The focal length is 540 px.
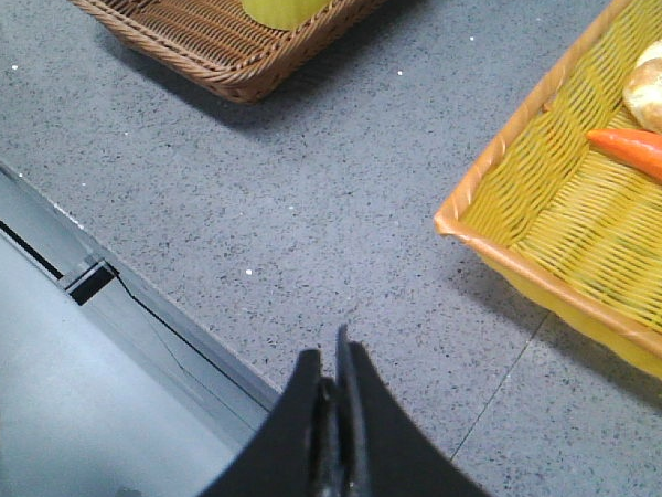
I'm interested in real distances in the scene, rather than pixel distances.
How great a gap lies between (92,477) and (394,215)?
85.5 centimetres

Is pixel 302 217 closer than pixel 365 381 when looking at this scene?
No

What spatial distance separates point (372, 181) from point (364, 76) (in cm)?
12.4

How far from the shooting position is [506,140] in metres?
0.35

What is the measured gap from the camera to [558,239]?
372 millimetres

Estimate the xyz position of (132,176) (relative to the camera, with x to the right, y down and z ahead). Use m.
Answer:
(-0.159, -0.058, 0.436)

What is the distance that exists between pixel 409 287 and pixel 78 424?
886 mm

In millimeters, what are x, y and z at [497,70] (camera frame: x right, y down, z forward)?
(149, -160, 492)

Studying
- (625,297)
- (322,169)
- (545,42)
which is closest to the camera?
(625,297)

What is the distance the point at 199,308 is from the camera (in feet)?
1.20

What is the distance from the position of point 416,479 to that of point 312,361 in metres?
0.04

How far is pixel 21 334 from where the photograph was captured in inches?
43.18

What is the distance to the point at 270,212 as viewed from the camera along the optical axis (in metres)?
0.41

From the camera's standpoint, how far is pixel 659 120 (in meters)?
0.40

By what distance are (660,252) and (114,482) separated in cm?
94.2

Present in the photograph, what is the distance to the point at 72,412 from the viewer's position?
1.03 m

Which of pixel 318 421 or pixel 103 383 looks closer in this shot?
pixel 318 421

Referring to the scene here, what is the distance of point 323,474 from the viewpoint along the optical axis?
8.0 cm

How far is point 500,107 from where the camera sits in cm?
46.5

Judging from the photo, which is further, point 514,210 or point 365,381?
point 514,210

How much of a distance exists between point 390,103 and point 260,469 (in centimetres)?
43.4

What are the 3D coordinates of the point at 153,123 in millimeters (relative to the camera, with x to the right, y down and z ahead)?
(-153, -109, 469)

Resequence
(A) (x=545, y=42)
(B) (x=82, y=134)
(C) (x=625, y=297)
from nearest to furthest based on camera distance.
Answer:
(C) (x=625, y=297), (B) (x=82, y=134), (A) (x=545, y=42)
